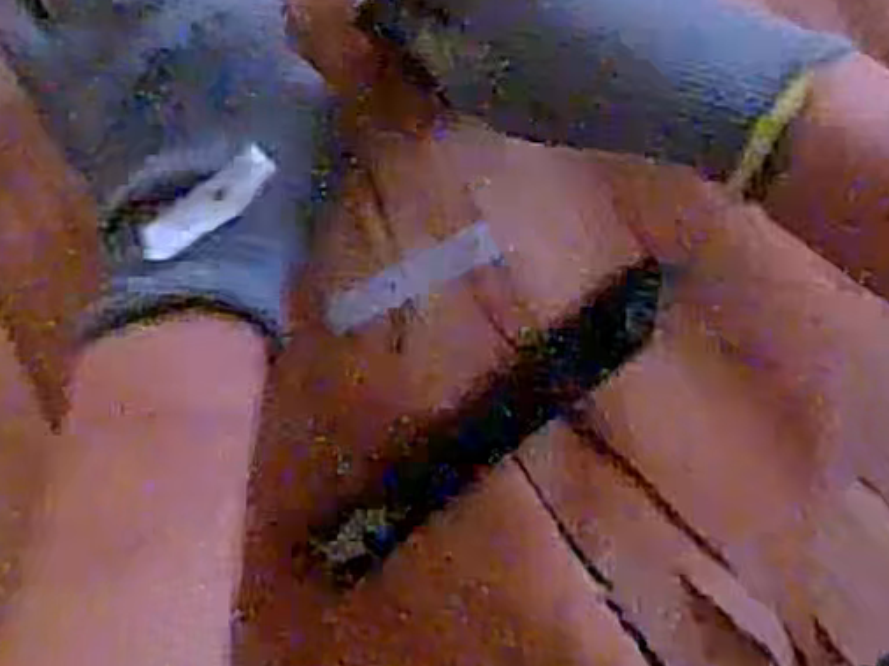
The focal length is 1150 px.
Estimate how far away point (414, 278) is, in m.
0.41
